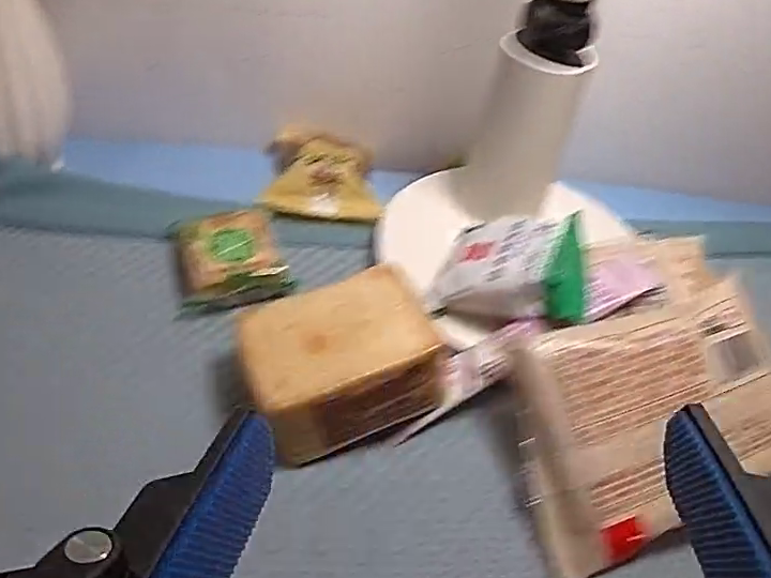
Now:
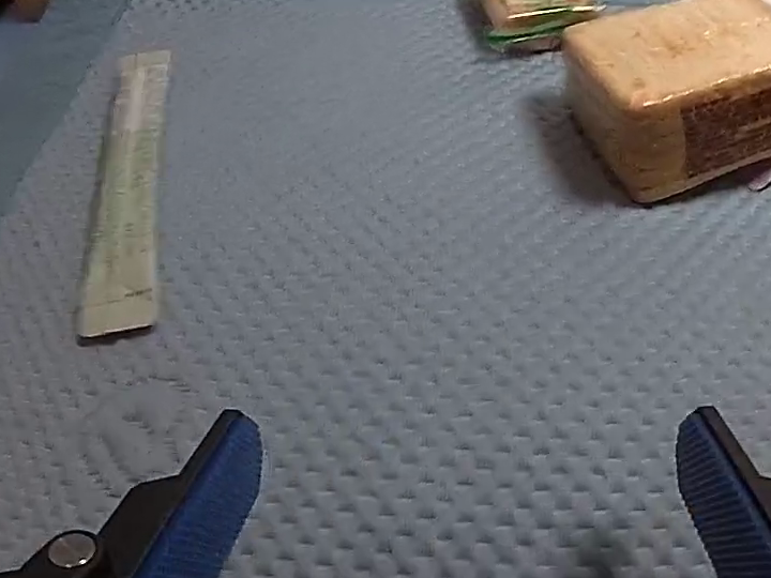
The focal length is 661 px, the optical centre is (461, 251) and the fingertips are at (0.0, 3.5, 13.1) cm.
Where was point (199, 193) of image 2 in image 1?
out of view
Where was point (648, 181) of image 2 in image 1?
[295, 450]
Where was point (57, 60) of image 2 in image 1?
out of view
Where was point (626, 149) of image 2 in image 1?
[276, 427]
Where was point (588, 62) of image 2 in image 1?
[248, 354]
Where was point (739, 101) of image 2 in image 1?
[363, 393]
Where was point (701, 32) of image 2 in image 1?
[343, 324]
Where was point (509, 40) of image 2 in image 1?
[203, 303]
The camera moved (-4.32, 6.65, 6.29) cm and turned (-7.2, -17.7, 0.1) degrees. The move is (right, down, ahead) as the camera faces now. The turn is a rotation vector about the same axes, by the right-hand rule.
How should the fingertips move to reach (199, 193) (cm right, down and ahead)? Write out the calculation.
Same point in image 1: out of view, so can't triangulate
Estimated depth ~ 20.1 cm
Right of the camera ~ -8.5 cm
Down from the camera ~ -1.9 cm
Offset = (right, down, depth) - fingertips = (-8.5, -1.9, 20.1) - (0.0, 3.5, 13.1) = (-8.5, -5.4, 7.0) cm
Between the fingers? no
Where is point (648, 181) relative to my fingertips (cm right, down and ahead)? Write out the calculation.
Same point in image 1: (295, 450)
Lens distortion: too large to triangulate
Estimated depth ~ 19.2 cm
Right of the camera ~ 5.6 cm
Down from the camera ~ -2.1 cm
Offset = (right, down, depth) - fingertips = (5.6, -2.1, 19.2) - (0.0, 3.5, 13.1) = (5.6, -5.6, 6.1) cm
Between the fingers? no
